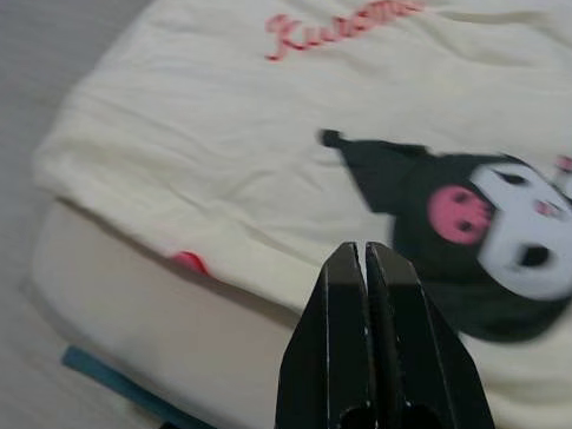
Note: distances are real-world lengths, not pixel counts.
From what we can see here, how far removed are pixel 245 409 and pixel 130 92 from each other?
0.283 metres

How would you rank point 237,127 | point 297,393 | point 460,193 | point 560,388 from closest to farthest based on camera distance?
1. point 297,393
2. point 560,388
3. point 460,193
4. point 237,127

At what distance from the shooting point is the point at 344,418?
0.066 meters

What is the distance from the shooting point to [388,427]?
71 millimetres

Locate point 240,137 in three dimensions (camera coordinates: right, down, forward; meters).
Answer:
(-0.037, -0.063, 0.391)

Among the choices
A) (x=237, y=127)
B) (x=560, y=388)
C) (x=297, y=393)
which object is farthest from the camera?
(x=237, y=127)

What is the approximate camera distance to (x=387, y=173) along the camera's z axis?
0.352 metres

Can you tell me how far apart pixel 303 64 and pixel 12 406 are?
77.3 cm

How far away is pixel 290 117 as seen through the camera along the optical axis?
389 mm

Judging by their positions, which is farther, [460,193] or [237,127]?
[237,127]

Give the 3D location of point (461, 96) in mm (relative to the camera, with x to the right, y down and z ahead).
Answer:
(140, -94, 371)

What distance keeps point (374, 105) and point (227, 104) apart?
12.4 cm

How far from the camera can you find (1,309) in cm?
89.2

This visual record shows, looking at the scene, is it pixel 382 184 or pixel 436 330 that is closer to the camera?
pixel 436 330

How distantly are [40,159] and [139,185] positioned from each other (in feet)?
0.356

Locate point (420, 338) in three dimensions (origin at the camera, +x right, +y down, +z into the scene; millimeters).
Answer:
(21, 20, 76)

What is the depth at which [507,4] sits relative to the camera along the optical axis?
397 millimetres

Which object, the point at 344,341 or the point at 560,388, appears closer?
the point at 344,341

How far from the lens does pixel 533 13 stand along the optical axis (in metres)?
0.391

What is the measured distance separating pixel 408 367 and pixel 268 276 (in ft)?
0.902

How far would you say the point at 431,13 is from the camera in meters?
0.405

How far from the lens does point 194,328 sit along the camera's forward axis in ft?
1.196

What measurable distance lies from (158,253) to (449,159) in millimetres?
231
